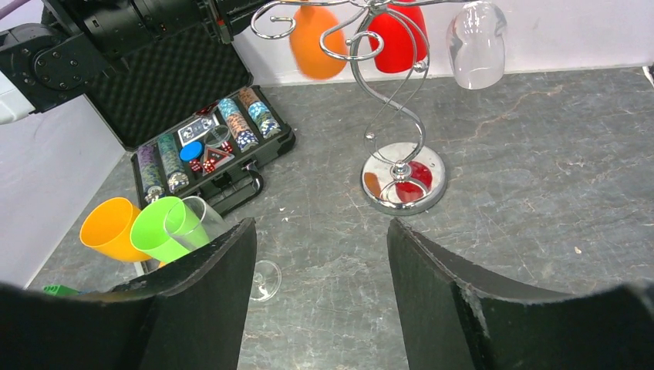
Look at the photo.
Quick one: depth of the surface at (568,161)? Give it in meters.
Depth: 0.518 m.
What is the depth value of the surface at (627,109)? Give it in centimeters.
Around 54.3 cm.
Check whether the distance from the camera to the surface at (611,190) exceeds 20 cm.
yep
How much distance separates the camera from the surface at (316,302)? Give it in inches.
Its depth is about 19.4 in.
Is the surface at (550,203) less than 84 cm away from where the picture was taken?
yep
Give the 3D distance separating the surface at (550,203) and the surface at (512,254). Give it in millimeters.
Straight line: 104 mm.
